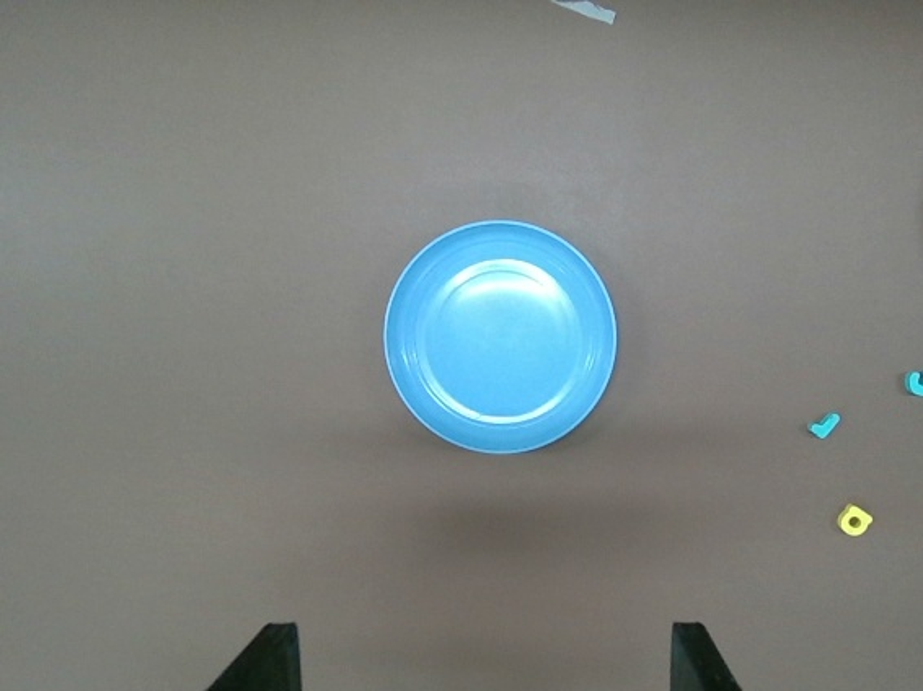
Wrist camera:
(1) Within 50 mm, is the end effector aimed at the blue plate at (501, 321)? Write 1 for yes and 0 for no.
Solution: 0
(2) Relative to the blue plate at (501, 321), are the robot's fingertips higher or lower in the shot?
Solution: lower
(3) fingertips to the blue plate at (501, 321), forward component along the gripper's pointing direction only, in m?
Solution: 0.394 m
